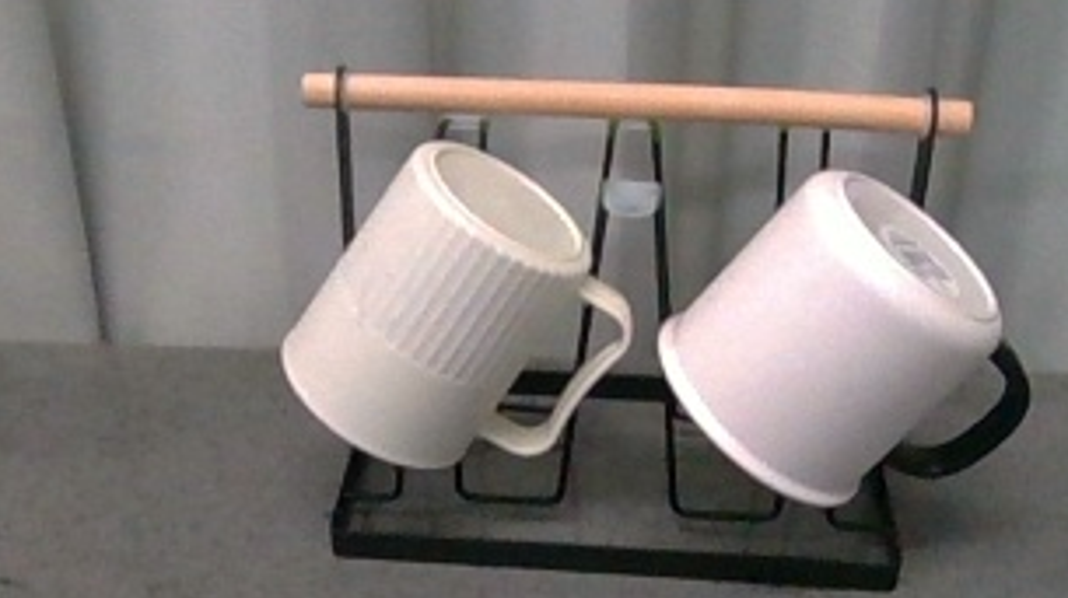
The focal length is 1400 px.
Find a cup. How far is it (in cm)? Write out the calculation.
Location: (407, 351)
Endpoints: (380, 455), (552, 200)
Span in pixels = √((552 - 380)² + (455 - 200)²) = 308 px
Physical span ≈ 11.4 cm
Depth = focal length · physical span / span in pixels = 1400 · 11.4 / 308 = 51.8 cm
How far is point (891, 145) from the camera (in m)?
0.543
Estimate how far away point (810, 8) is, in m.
0.631
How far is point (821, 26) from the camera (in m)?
0.631
